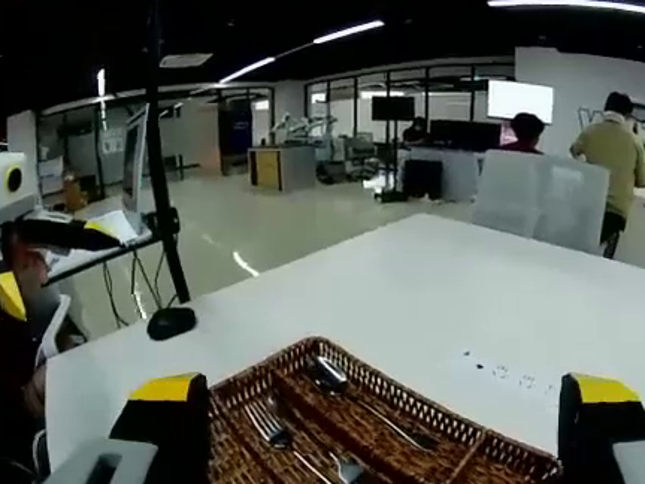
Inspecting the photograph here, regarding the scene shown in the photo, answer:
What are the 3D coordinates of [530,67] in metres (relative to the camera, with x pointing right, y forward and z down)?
(3.171, 3.651, -2.845)

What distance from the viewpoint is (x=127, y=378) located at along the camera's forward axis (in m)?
0.40

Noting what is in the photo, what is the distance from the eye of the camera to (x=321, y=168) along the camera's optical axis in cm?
576.4

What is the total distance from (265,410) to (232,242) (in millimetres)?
3080

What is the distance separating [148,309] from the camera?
211.1 centimetres

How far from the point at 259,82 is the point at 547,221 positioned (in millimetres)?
6860

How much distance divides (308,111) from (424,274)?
6.49m

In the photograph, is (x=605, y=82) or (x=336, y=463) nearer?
(x=336, y=463)

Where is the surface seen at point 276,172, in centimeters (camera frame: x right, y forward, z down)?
(-77.8, 516.4, -115.0)

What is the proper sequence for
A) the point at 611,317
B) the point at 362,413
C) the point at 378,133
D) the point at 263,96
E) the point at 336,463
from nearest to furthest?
the point at 336,463, the point at 362,413, the point at 611,317, the point at 378,133, the point at 263,96

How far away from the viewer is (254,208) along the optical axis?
4.50 metres

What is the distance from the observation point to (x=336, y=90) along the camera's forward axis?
19.686 ft

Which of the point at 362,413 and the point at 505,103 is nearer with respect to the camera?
the point at 362,413

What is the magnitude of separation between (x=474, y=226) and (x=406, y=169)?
3.67m

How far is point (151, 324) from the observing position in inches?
19.61

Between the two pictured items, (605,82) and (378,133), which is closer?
(605,82)

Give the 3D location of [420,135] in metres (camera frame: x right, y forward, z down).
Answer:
(1.601, 4.927, -1.819)

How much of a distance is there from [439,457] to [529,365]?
0.690 ft

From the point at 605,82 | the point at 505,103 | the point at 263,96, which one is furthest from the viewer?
the point at 263,96

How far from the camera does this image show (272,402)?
0.35 metres

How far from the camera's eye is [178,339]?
0.49 meters

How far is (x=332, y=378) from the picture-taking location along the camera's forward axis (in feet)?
1.21

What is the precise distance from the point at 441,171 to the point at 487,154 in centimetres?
340.9
